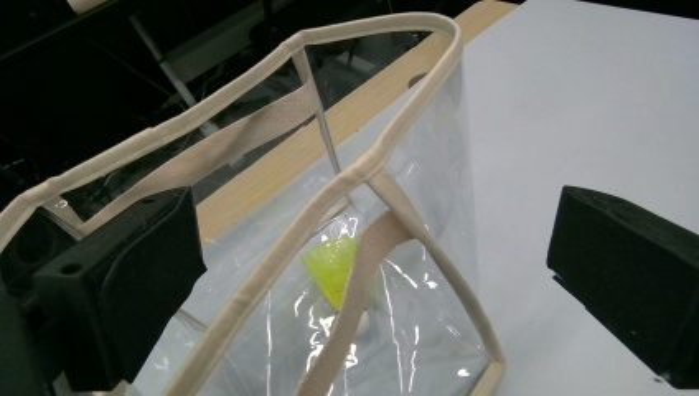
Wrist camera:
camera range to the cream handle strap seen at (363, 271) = 17.4 cm
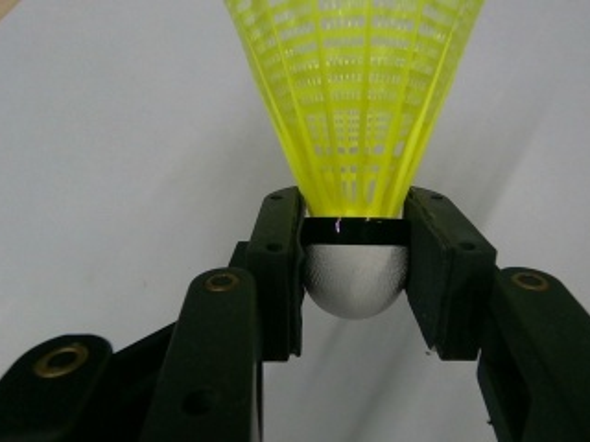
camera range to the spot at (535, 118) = 15.9 cm
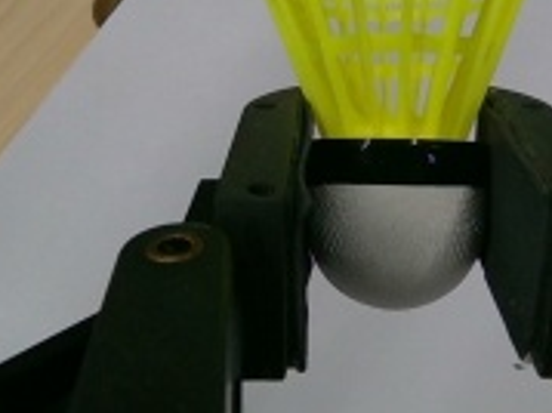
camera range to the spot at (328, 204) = 8.2 cm
